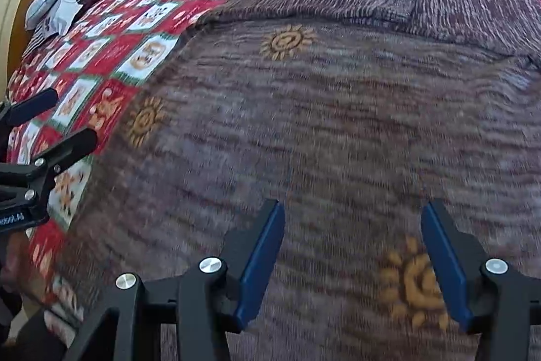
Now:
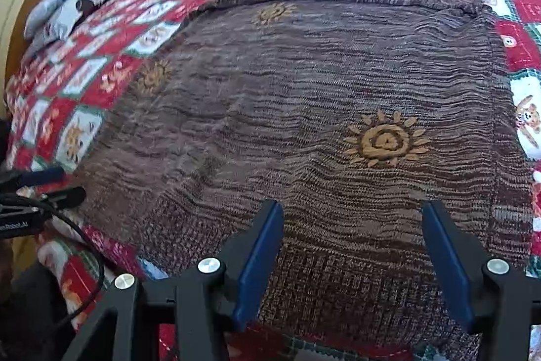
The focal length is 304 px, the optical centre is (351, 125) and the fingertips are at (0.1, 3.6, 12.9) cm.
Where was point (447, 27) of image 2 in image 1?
[514, 90]
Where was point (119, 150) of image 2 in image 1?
[110, 223]
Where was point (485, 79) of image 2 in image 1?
out of view
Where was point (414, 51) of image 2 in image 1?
[475, 132]
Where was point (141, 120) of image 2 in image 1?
[132, 187]
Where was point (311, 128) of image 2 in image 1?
[340, 253]
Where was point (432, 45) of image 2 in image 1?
[496, 120]
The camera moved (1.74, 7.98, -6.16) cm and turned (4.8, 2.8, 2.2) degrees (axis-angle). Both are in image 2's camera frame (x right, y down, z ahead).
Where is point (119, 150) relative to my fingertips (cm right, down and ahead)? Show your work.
Match in image 1: (110, 223)
Lens distortion: too large to triangulate
Depth by eye ≈ 22.5 cm
Right of the camera ≈ -22.0 cm
Down from the camera ≈ 2.3 cm
Offset = (right, down, depth) - fingertips = (-22.0, 2.3, 22.5) - (0.1, 3.6, 12.9) = (-22.1, -1.3, 9.6) cm
Would closing now pinch that exact spot? no
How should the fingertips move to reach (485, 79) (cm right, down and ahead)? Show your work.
Match in image 1: out of view, so can't triangulate
Depth by eye ≈ 21.5 cm
Right of the camera ≈ 10.3 cm
Down from the camera ≈ -3.5 cm
Offset = (right, down, depth) - fingertips = (10.3, -3.5, 21.5) - (0.1, 3.6, 12.9) = (10.2, -7.1, 8.6) cm
Would closing now pinch that exact spot? no
